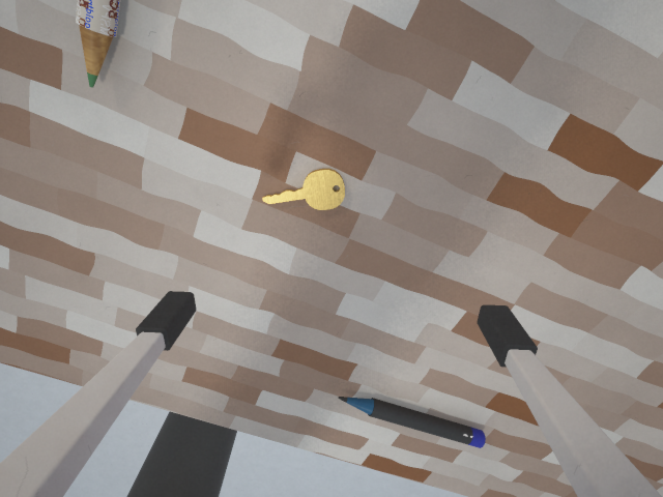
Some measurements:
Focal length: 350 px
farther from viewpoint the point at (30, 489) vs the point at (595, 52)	The point at (595, 52).
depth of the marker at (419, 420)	27.2cm.
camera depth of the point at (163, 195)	20.5cm.
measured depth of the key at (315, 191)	19.8cm.
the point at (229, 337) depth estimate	25.3cm.
